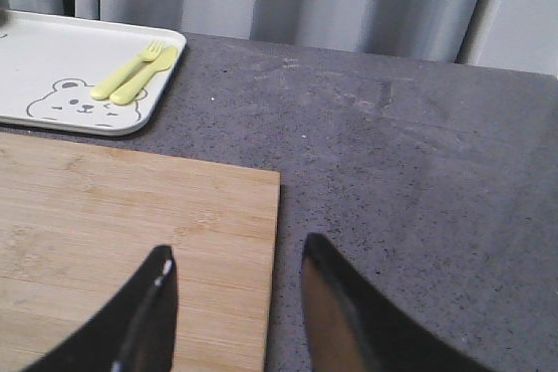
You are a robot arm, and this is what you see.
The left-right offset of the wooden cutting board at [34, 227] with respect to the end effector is 14.5 centimetres to the left.
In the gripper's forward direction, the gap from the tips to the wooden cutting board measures 20.8 centimetres.
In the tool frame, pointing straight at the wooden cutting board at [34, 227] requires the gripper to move down.
